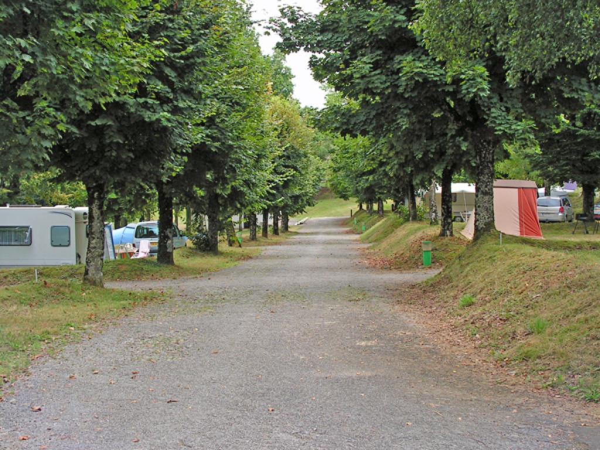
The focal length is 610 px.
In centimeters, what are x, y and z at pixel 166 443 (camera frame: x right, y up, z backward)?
(-100, -163, -459)

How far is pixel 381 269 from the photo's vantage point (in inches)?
798

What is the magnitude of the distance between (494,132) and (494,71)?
4.77 ft

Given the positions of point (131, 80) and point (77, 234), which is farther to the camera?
point (77, 234)

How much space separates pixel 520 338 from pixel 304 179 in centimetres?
3766

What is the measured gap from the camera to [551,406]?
5.52 metres

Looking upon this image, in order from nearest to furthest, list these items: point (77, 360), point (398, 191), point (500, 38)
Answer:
point (77, 360) < point (500, 38) < point (398, 191)

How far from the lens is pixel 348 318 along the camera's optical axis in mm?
10422

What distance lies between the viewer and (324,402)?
563 cm

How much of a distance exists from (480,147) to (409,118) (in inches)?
83.6

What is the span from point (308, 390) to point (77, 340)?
4214 millimetres

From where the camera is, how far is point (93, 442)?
4629 mm

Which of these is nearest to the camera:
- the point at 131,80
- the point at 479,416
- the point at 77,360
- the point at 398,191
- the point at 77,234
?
the point at 479,416

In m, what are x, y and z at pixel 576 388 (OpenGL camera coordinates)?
(2.64, -1.56, -5.85)

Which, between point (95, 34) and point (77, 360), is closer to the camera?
point (77, 360)

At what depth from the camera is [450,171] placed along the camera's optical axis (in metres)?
21.8

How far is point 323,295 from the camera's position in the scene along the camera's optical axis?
13.4m

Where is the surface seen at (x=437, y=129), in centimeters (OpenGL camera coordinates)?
(324, 224, -1448)

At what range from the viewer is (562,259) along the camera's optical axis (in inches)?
385

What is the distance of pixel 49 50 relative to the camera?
25.9 ft

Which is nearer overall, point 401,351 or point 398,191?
point 401,351

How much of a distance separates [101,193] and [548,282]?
381 inches

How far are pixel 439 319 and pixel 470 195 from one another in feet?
121
